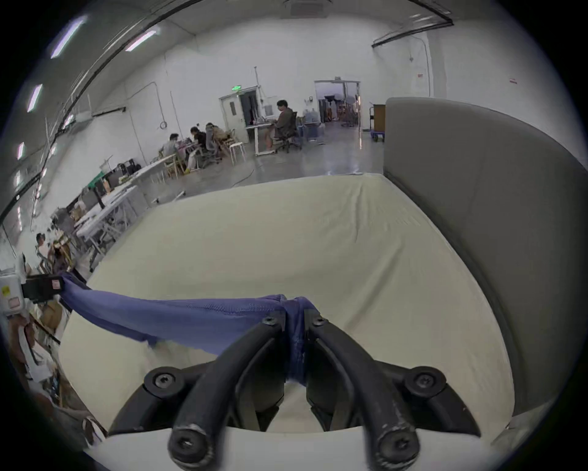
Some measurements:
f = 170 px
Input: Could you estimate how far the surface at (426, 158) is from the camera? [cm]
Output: 56.3 centimeters.
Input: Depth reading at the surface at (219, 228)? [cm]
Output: 75.8 centimeters.
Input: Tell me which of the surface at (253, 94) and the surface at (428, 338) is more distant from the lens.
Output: The surface at (253, 94).
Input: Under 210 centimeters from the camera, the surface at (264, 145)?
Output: No.
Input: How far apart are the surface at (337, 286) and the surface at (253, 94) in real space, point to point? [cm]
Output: 690.6 centimeters.
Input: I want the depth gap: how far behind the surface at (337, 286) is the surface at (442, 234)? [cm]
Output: 8.1 centimeters.
